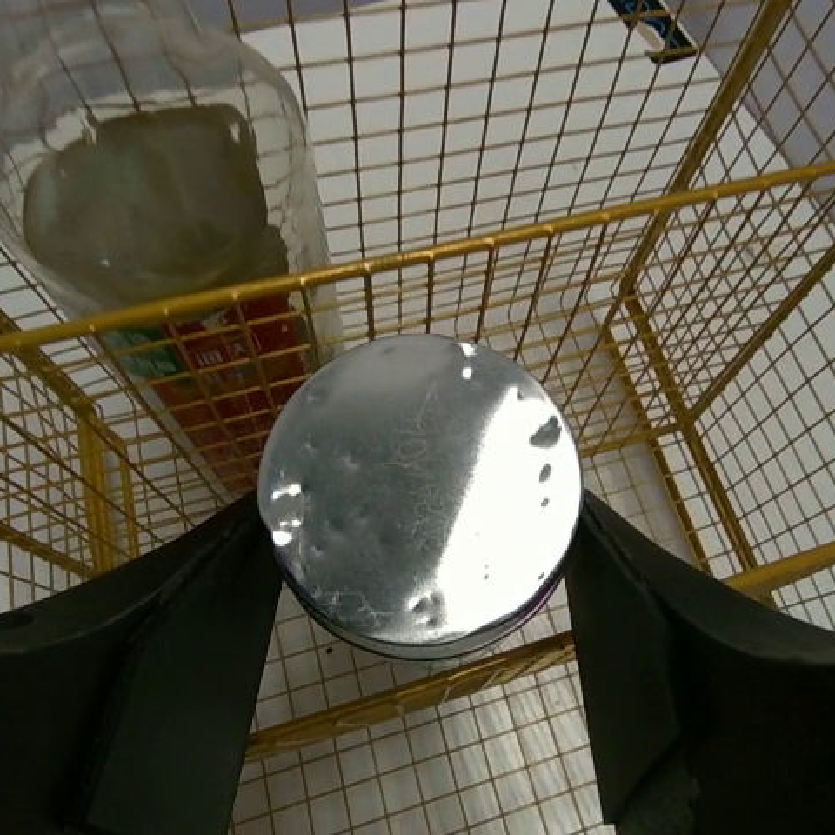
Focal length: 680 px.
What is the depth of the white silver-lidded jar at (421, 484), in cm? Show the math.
Real size ≈ 5.7 cm
Endpoints: (369, 649), (466, 344)
Size in the image = √((466 - 369)² + (649 - 344)²) = 320 px
Distance = focal length × real size / size in the image = 680 × 5.7 / 320 = 12.1 cm
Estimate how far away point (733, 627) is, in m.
0.08
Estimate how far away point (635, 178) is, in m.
0.41
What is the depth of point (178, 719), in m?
0.09
